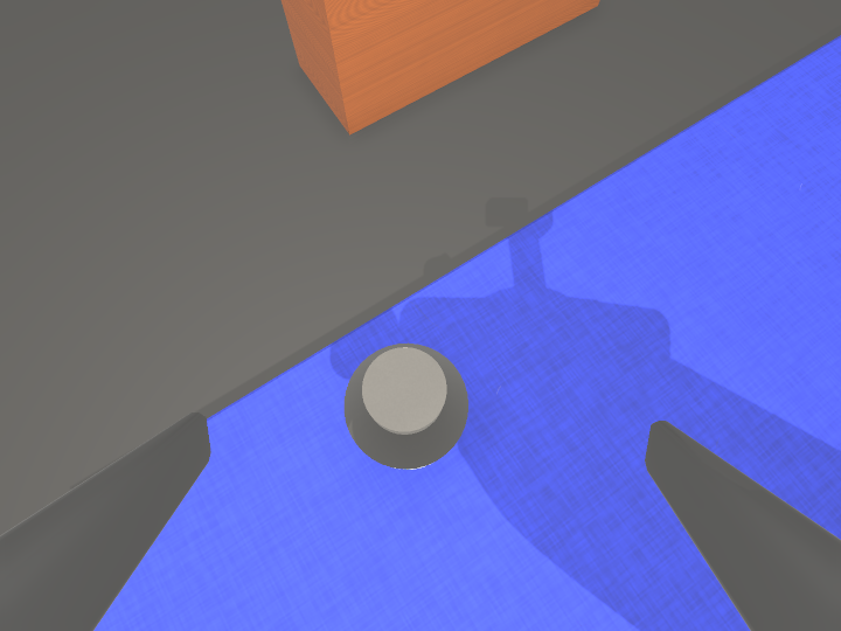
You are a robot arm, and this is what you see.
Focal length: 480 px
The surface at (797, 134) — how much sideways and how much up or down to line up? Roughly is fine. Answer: 11 inches to the right, 3 inches up
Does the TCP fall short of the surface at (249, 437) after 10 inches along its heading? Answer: no
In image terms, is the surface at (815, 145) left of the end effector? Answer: no
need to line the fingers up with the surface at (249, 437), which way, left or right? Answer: left
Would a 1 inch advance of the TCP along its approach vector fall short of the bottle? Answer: yes
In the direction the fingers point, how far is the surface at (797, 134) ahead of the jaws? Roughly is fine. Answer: approximately 12 inches
